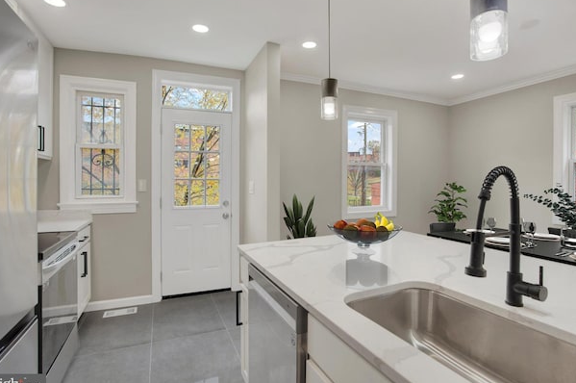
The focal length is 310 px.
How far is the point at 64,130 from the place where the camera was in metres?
2.98

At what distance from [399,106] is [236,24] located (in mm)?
3016

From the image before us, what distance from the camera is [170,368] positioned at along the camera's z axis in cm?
211

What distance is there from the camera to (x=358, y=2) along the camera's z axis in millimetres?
2316

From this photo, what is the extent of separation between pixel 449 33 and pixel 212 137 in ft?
8.54

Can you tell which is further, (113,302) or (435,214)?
(435,214)

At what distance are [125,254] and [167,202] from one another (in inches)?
26.6

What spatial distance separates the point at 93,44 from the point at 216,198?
193cm

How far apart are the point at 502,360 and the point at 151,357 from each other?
2.22 meters

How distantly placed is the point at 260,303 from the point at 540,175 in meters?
4.33

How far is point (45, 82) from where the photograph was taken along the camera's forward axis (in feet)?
8.91

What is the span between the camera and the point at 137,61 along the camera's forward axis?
10.5ft

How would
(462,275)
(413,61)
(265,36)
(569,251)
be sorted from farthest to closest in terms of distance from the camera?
(413,61) > (265,36) > (569,251) > (462,275)

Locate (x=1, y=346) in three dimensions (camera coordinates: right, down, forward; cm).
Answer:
(-102, 55, 109)

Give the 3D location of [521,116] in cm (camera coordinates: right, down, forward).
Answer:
(317, -101, 414)

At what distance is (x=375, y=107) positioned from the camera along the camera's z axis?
450 centimetres

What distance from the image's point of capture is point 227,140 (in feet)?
11.7

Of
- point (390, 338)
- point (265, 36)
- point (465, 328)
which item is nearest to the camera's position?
point (390, 338)

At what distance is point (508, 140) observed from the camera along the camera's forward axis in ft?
14.1

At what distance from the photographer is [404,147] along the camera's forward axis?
475 centimetres

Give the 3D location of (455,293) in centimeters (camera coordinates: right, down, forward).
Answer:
(56, 34, 102)

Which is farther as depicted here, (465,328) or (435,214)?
(435,214)

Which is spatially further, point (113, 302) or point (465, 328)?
point (113, 302)
